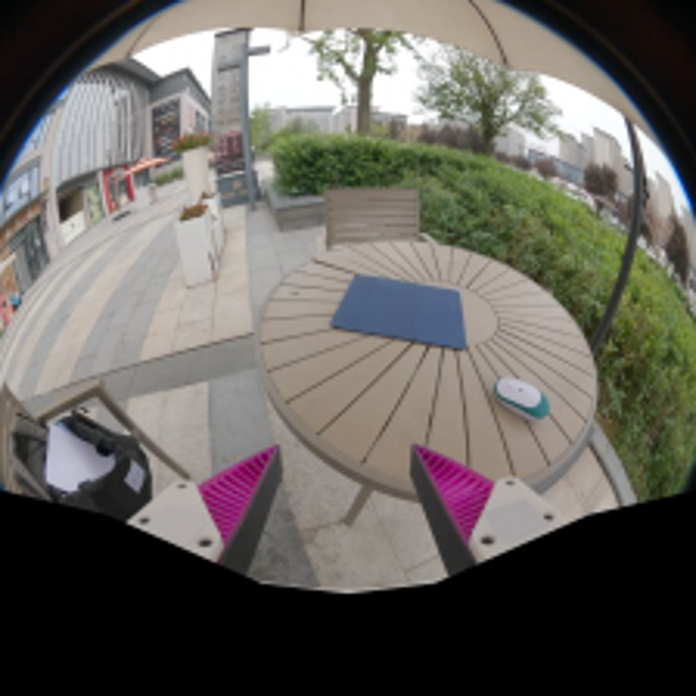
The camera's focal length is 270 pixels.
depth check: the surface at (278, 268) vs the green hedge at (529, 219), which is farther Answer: the surface at (278, 268)
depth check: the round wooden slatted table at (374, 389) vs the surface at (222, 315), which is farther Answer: the surface at (222, 315)
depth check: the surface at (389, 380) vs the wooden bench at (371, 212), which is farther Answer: the wooden bench at (371, 212)
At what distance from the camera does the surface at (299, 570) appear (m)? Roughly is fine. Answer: ~0.73 m
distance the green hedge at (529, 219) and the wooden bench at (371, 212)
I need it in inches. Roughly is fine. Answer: ~59 in
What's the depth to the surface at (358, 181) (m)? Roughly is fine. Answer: ~3.12 m
